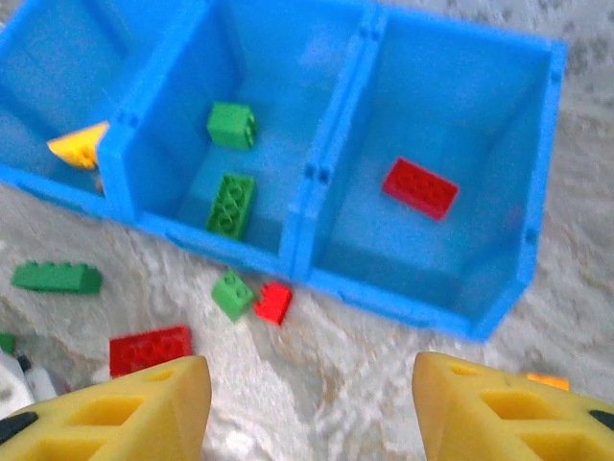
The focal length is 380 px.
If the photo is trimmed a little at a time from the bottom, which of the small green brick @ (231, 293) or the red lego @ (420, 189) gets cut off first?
the small green brick
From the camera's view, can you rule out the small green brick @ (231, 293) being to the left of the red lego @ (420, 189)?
no
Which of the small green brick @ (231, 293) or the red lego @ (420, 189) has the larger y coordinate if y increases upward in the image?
the red lego
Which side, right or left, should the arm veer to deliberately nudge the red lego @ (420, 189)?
right
